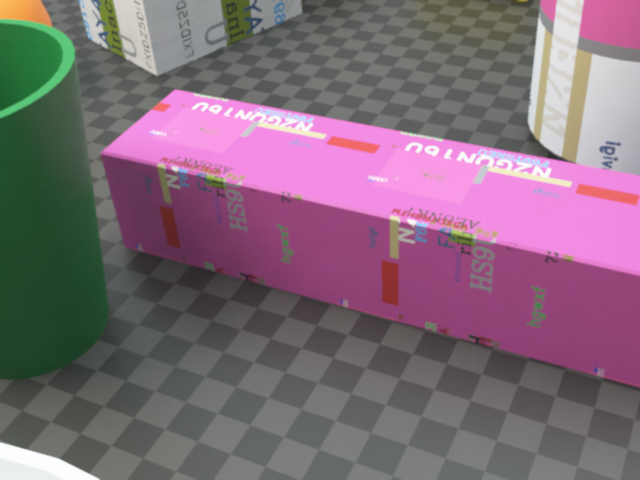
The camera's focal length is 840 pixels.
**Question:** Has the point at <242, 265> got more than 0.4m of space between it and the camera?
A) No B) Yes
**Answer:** A

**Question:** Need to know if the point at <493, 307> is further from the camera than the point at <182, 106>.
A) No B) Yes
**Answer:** A

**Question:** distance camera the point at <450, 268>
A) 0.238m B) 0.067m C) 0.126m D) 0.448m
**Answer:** A

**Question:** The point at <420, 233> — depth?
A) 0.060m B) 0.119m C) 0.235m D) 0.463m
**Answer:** C

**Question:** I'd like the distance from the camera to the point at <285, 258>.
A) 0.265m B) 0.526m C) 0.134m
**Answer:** A

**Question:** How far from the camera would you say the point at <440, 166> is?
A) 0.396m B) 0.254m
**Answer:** B

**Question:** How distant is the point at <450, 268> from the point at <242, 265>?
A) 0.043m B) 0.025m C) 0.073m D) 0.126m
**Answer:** C

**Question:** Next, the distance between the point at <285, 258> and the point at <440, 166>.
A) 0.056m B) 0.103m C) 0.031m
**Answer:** A

